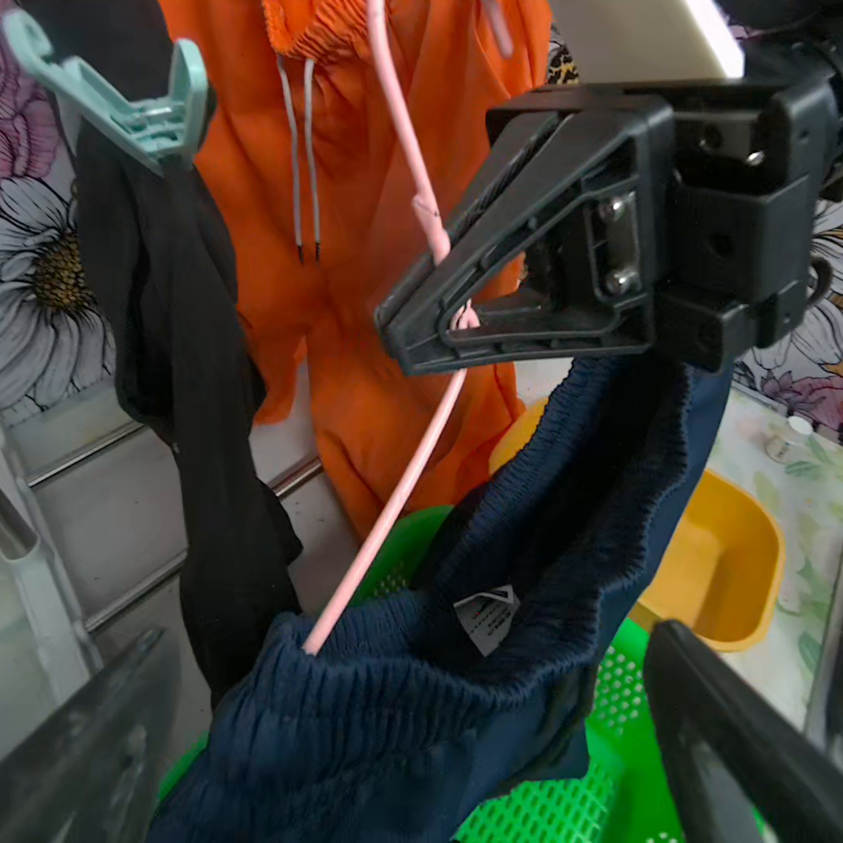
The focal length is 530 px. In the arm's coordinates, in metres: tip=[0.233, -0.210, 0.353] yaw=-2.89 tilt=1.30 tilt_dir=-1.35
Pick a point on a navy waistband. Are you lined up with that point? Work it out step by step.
Navy waistband: at (417, 701)
Where the gripper would land if it went straight down: (400, 748)
Offset right in the image ≈ 0.004 m
Offset up in the image ≈ 0.008 m
Image right, in the arm's axes = (cos(yaw), sin(yaw)) = (cos(-2.89), sin(-2.89)) = (-0.969, -0.249)
Image up, in the arm's axes = (-sin(yaw), cos(yaw)) = (0.249, -0.969)
Move = offset right × image right + offset up × image up = 0.004 × (-0.969, -0.249) + 0.008 × (0.249, -0.969) = (-0.002, -0.009) m
New position = tip + move = (0.233, -0.210) + (-0.002, -0.009) = (0.231, -0.219) m
Length of the move = √((-0.002)² + (-0.009)²) = 0.009 m
Lined up (within 0.02 m)? 0.009 < 0.02, so yes
